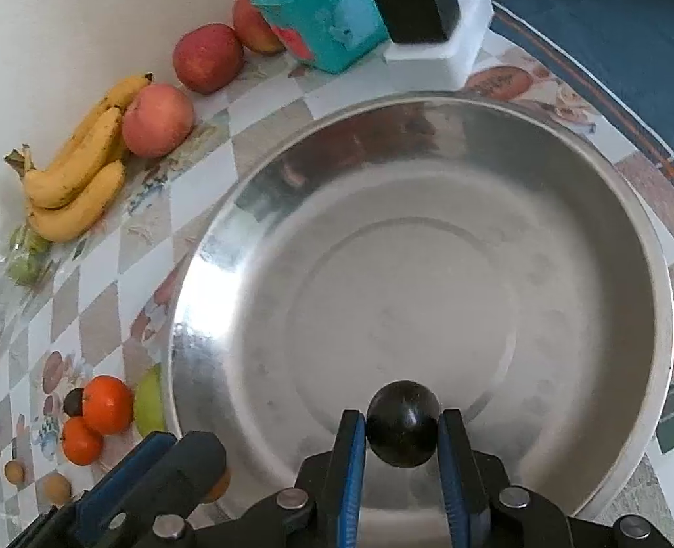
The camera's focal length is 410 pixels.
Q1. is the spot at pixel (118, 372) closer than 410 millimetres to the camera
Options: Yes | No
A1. Yes

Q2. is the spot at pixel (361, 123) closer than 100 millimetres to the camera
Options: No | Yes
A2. No

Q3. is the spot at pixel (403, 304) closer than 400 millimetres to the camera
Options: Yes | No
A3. Yes

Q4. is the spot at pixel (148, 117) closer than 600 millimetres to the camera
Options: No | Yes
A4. Yes

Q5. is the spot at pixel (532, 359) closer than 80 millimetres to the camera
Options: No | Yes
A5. No

